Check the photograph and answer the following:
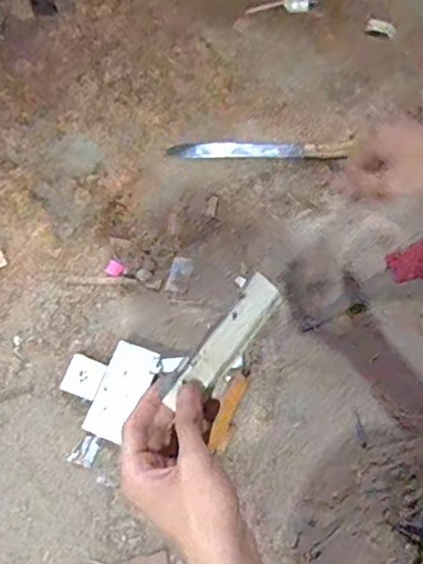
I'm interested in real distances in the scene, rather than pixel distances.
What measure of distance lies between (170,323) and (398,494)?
1.223ft

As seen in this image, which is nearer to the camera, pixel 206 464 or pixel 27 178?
pixel 206 464

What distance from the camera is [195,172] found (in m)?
0.852

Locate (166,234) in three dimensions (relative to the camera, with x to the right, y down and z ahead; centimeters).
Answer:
(-6.5, -6.6, 81.1)

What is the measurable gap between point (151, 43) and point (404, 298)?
58.6cm

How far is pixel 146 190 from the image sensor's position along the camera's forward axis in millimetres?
836

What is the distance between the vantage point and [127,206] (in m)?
0.829

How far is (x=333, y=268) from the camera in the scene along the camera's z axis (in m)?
0.757

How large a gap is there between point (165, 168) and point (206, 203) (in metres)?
0.087

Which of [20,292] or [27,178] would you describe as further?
[27,178]

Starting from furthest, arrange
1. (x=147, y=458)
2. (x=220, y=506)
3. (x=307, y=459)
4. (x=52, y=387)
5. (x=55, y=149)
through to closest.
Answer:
(x=55, y=149) → (x=52, y=387) → (x=307, y=459) → (x=147, y=458) → (x=220, y=506)

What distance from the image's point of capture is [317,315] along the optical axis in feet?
2.386

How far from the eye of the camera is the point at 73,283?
796 mm

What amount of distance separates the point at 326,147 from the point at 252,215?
0.158 m

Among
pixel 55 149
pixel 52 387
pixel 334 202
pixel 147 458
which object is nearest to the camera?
pixel 147 458

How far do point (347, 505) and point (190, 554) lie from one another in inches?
14.07

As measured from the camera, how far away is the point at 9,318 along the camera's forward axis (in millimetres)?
778

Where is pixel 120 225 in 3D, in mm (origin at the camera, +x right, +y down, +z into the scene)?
(-133, -80, 820)

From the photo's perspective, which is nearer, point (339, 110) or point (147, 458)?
point (147, 458)

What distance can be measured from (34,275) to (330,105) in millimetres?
532

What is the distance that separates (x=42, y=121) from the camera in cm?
93.3

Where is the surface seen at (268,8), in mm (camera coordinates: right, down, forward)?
(100, -468, 988)

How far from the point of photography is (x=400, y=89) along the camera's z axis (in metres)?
0.877
